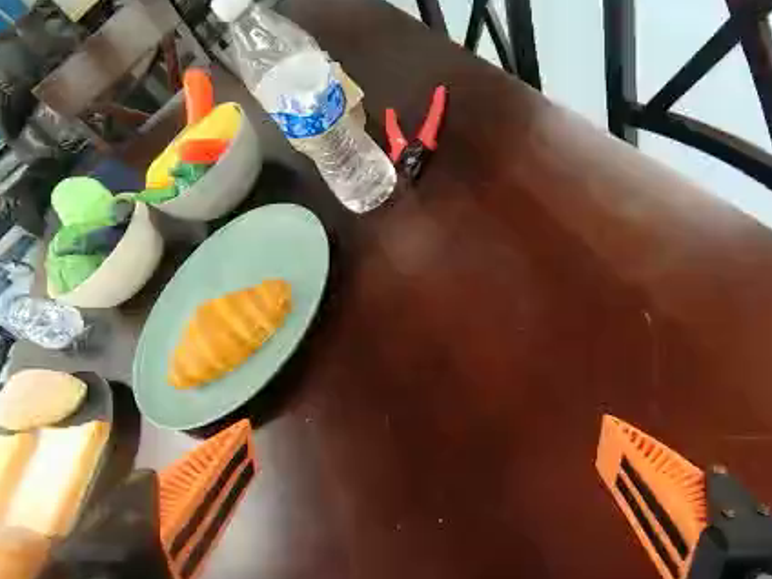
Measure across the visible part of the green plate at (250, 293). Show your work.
Real span ~ 24.9 cm
Edges: (151, 421), (313, 213)
Apparent span = sqrt((313 - 151)**2 + (421 - 213)**2) = 264 px
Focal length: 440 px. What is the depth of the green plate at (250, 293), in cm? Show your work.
Depth = focal length * real span / apparent span = 440 * 24.9 / 264 = 41.5 cm
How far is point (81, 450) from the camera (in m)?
0.427
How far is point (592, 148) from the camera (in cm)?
33.6
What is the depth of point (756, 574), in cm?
10.9
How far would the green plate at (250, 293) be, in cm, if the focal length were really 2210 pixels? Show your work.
Depth = focal length * real span / apparent span = 2210 * 24.9 / 264 = 208.4 cm
